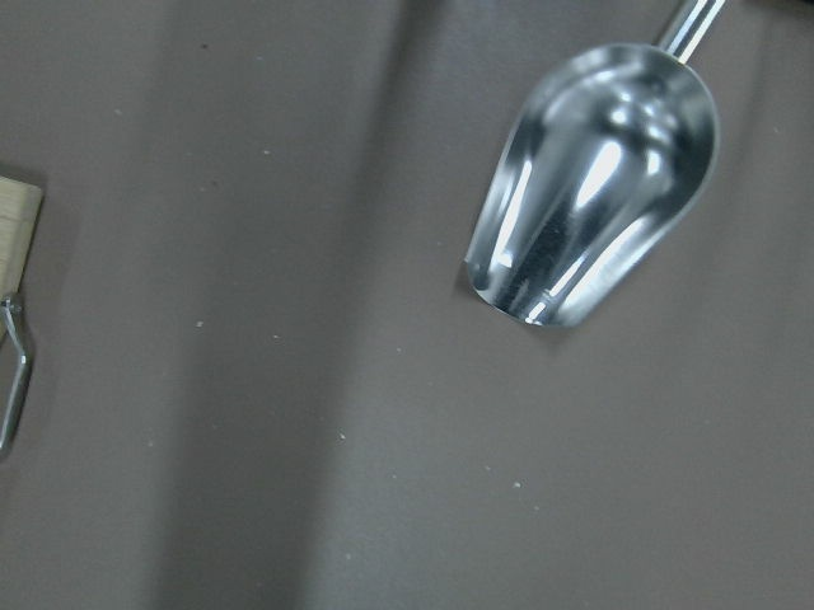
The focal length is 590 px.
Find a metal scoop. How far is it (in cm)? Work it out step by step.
Position in the image: (608, 153)
Endpoints: (523, 111), (696, 197)
Size in the image = sqrt((696 - 523)^2 + (197 - 111)^2) = 193 px
Actual size: about 9.8 cm
Distance from the camera = focal length * actual size / size in the image = 590 * 9.8 / 193 = 30.0 cm
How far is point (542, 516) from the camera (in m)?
0.334
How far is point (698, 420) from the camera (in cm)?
33.2
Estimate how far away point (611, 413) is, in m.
0.332
